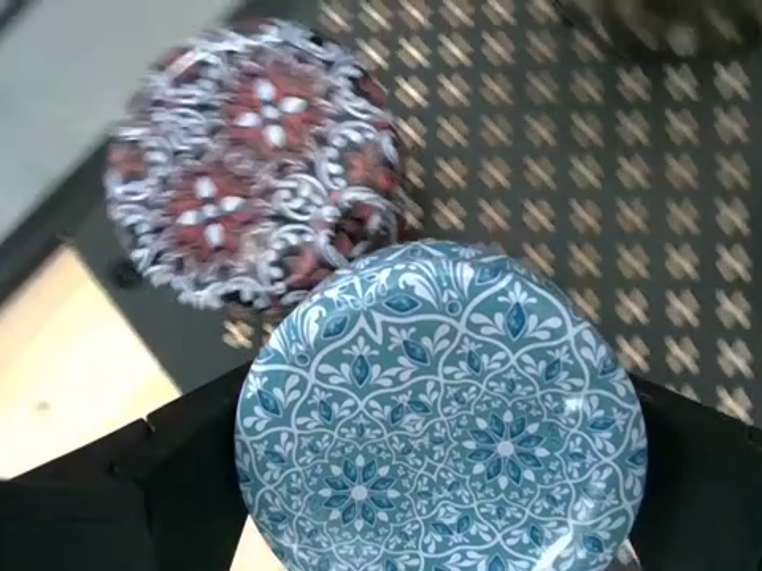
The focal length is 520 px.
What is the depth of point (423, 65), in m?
0.273
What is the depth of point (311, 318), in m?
0.073
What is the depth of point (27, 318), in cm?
30.6
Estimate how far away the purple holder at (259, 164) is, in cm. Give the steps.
True span: about 5.9 cm
Edge pixels: (129, 251), (376, 82)
Span in pixels = sqrt((376 - 129)^2 + (251 - 82)^2) = 299 px
Distance from the camera = focal length * true span / span in pixels = 520 * 5.9 / 299 = 10.3 cm
